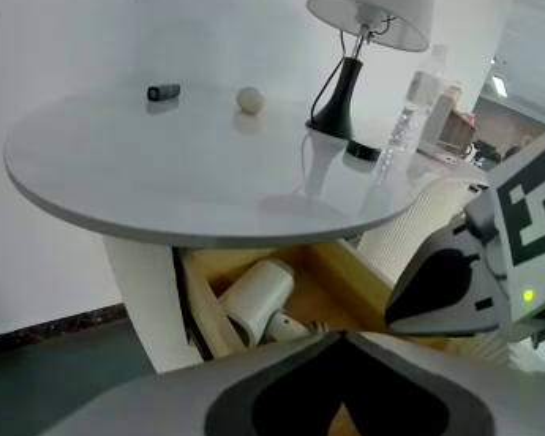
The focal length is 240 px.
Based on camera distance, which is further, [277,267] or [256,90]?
[256,90]

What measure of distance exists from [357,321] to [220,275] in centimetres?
23.0

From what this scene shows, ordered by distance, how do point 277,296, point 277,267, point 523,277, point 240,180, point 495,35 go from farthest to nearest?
point 495,35
point 277,267
point 277,296
point 240,180
point 523,277

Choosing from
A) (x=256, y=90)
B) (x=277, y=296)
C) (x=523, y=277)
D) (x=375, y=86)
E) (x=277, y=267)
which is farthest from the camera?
(x=375, y=86)

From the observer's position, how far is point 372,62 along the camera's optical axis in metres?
0.78

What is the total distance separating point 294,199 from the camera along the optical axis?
166 millimetres

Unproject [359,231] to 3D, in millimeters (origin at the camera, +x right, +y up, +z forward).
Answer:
(58, -9, 153)

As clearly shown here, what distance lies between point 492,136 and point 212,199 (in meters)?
6.82

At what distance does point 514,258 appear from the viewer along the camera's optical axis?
3.01 inches

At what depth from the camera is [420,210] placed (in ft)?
2.60

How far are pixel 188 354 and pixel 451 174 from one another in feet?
1.93

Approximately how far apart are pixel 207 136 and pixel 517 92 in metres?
6.29

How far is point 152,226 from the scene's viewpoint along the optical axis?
0.376ft

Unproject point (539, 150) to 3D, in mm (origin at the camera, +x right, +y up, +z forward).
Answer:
(130, 36, 69)

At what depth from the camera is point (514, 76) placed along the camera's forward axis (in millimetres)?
2525

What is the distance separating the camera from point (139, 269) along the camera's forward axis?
279 mm

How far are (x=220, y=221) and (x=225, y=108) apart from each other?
1.083ft

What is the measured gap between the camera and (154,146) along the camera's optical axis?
0.670ft

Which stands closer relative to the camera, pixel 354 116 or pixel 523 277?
pixel 523 277

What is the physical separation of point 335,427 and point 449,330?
0.677 ft

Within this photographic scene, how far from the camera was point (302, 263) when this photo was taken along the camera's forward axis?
43.6cm

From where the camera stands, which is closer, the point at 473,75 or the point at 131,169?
the point at 131,169

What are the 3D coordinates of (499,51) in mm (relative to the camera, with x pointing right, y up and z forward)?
(3398, 2771, 2173)
